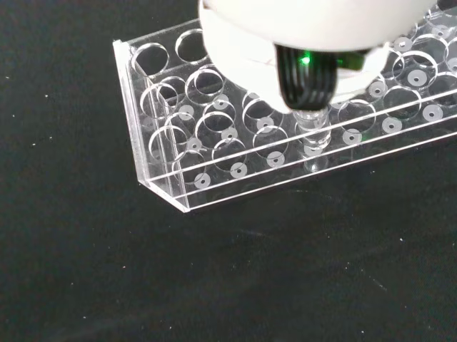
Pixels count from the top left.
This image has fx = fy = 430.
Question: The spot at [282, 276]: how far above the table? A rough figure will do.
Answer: Approx. 0 cm

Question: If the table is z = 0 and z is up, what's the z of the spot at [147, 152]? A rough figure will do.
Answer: Approx. 7 cm

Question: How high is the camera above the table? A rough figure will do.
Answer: Approx. 26 cm

